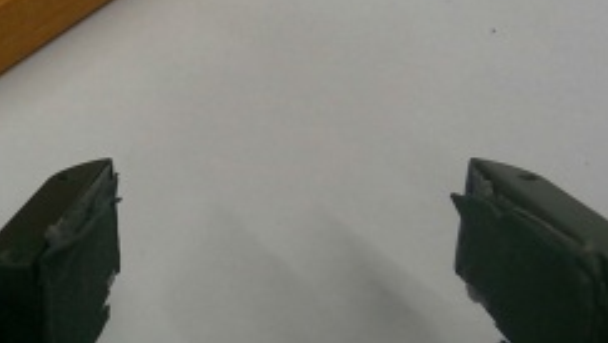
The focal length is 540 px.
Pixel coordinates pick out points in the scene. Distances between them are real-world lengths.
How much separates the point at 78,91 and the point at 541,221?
115mm

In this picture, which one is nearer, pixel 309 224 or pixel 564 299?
pixel 564 299

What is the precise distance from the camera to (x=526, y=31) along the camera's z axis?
172 mm

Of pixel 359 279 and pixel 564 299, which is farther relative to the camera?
pixel 359 279

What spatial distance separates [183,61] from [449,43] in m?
0.08

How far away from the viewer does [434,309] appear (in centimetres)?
12.7

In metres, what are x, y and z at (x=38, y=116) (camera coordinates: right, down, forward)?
(-0.070, -0.015, 0.136)

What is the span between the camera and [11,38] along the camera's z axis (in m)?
0.13

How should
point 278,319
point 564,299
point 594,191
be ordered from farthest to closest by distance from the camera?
point 594,191 > point 278,319 > point 564,299

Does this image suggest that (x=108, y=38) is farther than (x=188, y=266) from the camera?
Yes

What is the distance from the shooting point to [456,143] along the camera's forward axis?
0.15 metres

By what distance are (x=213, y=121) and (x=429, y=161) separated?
0.06 meters

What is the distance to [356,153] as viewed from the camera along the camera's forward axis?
0.14 metres

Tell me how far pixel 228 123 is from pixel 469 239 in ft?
0.23

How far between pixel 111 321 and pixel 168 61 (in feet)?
0.24

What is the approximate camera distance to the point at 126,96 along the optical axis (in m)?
0.14

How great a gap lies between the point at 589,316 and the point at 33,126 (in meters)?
0.13

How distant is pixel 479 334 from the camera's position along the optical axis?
0.411 feet

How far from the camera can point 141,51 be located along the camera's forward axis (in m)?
0.15

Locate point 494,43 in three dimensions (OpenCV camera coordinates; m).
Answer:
(0.055, -0.038, 0.168)

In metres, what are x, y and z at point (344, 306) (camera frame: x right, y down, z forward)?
(0.009, 0.030, 0.124)

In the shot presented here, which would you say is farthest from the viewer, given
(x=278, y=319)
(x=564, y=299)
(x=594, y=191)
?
(x=594, y=191)

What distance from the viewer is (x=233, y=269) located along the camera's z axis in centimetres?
12.4
